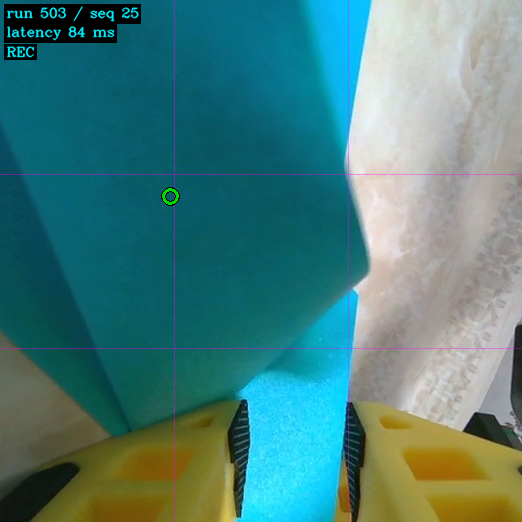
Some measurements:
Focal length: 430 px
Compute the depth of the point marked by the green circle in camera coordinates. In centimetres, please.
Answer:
6cm
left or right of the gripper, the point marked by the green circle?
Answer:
left
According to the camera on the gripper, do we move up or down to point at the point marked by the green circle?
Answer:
up
